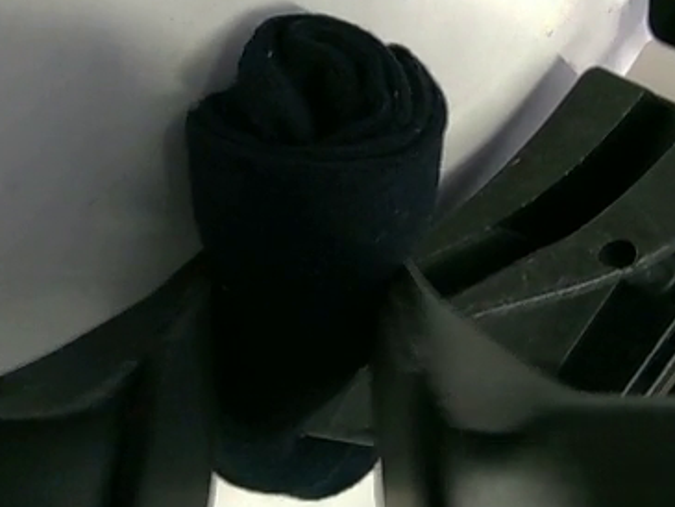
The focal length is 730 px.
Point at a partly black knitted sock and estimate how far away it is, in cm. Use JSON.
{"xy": [315, 156], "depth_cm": 10.7}
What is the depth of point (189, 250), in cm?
13.7
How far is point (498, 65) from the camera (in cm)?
17.8
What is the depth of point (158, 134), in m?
0.116
